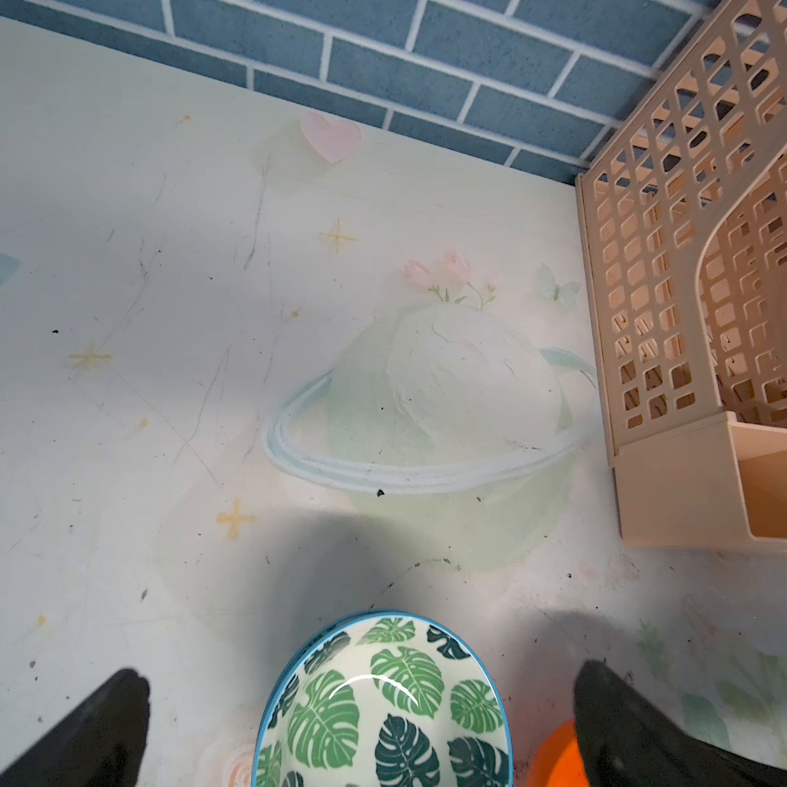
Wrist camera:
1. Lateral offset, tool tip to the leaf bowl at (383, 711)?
1.3 centimetres to the right
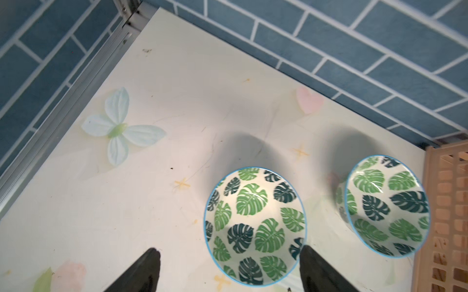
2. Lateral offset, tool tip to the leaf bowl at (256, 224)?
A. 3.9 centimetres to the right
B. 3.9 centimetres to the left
A
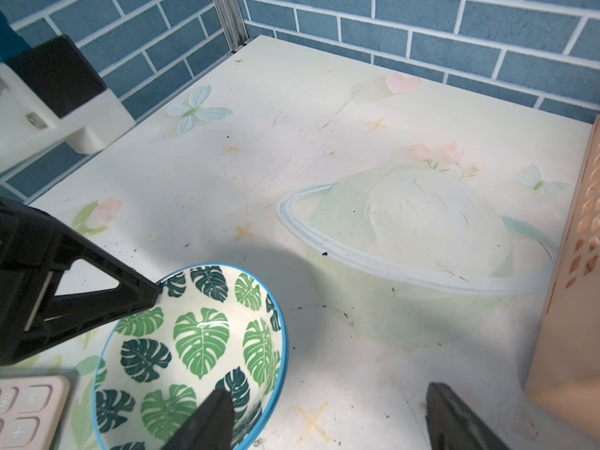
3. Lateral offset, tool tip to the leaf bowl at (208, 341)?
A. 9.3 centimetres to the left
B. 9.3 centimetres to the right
A
